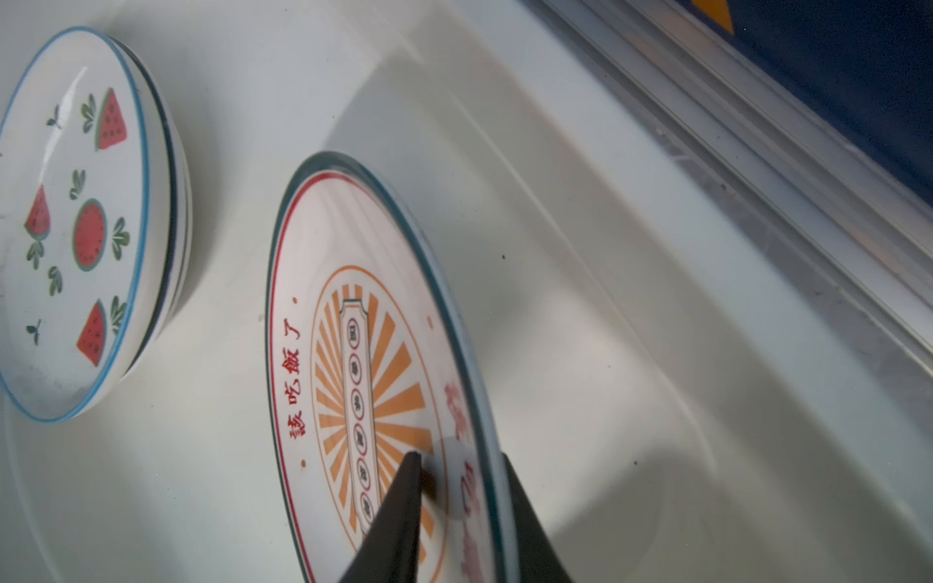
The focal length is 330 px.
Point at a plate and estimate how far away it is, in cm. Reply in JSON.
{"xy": [82, 138], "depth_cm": 20.0}
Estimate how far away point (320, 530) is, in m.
0.152
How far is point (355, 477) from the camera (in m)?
0.129
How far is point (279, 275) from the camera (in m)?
0.157
